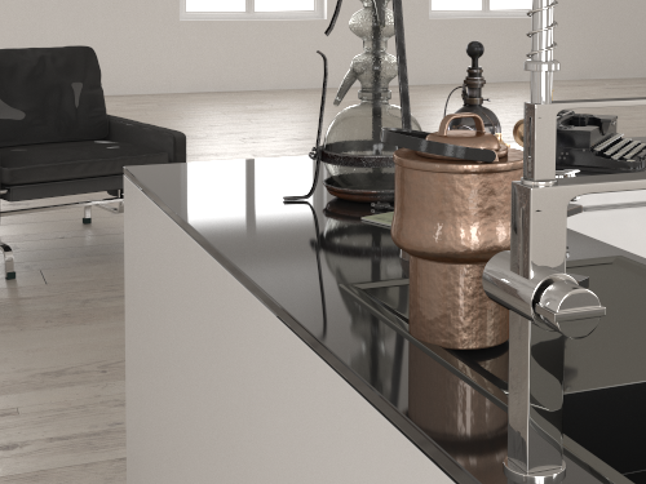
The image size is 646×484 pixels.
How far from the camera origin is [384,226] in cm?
208

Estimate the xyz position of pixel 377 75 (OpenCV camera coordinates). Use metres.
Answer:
(0.11, -0.33, 2.24)

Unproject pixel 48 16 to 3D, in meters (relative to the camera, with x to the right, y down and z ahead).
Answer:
(-3.00, -2.45, 12.39)

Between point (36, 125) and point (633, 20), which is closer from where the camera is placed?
point (36, 125)

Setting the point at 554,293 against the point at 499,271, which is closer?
the point at 554,293

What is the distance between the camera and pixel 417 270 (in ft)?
4.66

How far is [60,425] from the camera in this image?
3.57 m

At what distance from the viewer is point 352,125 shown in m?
2.24

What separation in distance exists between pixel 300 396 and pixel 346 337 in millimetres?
126

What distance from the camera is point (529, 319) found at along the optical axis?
1.03 metres

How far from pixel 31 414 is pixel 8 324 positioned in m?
0.97

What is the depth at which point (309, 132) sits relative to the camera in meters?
9.80

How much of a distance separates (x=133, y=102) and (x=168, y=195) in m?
9.92

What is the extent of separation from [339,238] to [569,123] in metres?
1.14

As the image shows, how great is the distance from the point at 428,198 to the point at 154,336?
1.23 meters

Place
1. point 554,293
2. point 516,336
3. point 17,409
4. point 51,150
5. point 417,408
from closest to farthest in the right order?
1. point 554,293
2. point 516,336
3. point 417,408
4. point 17,409
5. point 51,150

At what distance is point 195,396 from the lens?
2.13 meters

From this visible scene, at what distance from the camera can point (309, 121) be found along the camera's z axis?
10.5 metres

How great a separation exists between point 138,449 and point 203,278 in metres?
0.83

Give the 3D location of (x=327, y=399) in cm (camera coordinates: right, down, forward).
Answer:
(1, 19, 144)

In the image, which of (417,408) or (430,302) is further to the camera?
(430,302)

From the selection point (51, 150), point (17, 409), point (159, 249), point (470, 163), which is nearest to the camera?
point (470, 163)

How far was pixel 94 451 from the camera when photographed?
3381mm
